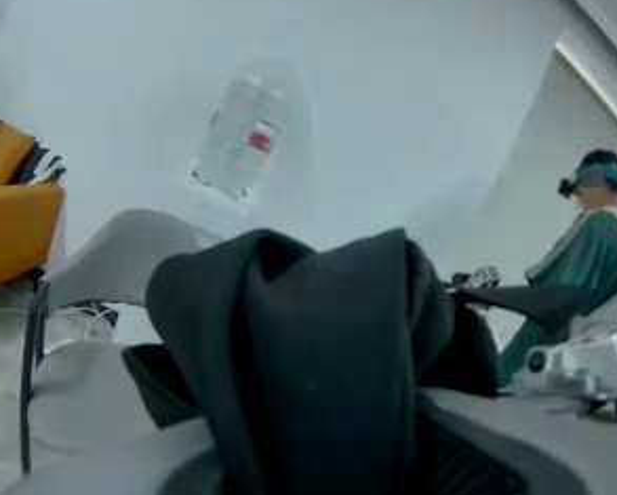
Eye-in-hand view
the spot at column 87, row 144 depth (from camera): 122.9 centimeters
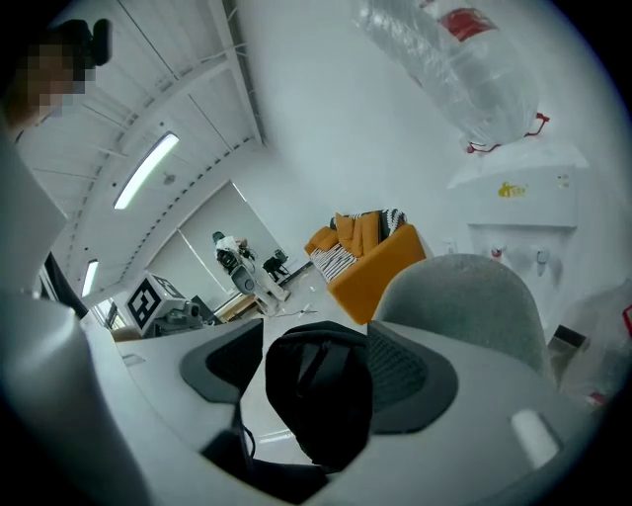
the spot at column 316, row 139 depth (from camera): 115.6 centimeters
